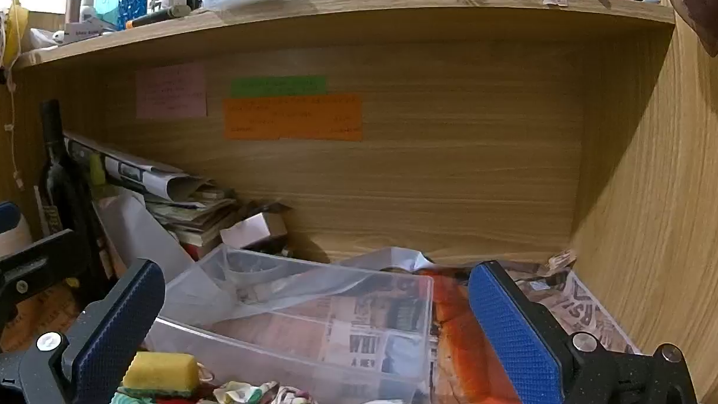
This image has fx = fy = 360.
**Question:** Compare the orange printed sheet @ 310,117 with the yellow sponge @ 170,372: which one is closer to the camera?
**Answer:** the yellow sponge

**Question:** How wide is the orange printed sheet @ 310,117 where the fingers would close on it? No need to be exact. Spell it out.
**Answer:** six centimetres

